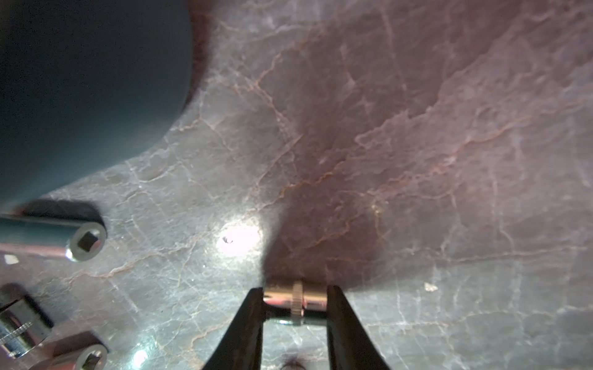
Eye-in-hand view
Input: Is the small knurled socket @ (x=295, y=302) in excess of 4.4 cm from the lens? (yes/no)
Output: yes
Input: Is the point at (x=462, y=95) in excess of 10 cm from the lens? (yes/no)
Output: no
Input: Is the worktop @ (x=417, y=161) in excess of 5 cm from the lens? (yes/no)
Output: yes
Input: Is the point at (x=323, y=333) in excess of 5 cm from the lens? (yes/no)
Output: yes
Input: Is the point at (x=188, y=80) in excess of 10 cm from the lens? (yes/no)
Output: no
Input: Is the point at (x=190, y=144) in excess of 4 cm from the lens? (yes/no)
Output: yes
